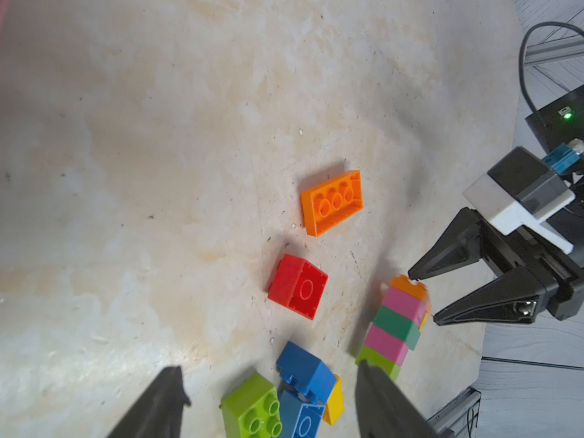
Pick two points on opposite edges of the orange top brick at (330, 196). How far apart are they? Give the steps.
Physical size ≈ 3.5 cm
Edges: (324, 183), (342, 221)
Size in pixels = √((342 - 324)² + (221 - 183)²) = 42 px
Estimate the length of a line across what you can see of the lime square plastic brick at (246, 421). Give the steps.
Physical size ≈ 3.8 cm
Edges: (227, 437), (277, 398)
Size in pixels = √((277 - 227)² + (437 - 398)²) = 63 px
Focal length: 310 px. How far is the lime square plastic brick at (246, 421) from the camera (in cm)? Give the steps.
Distance from the camera = focal length · physical size / size in pixels = 310 · 3.8 / 63 = 18.7 cm
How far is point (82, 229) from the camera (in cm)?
13.5
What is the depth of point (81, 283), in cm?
13.7
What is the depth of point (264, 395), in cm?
19.5
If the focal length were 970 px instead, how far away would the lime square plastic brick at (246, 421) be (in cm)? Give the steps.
Distance from the camera = focal length · physical size / size in pixels = 970 · 3.8 / 63 = 58.5 cm
